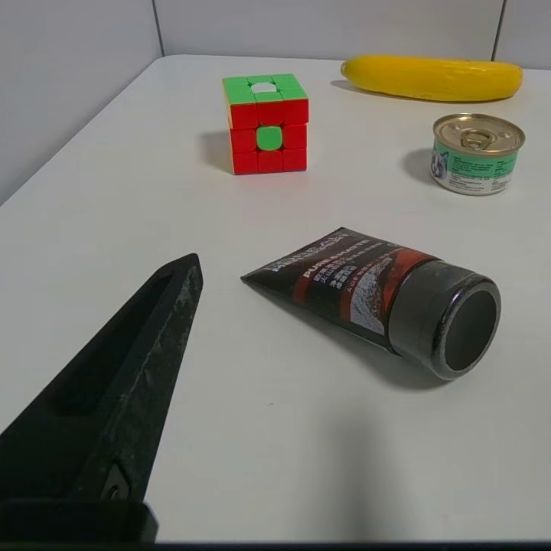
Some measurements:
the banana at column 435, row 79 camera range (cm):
48.3
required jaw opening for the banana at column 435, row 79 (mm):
40
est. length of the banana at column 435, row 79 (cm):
18.0
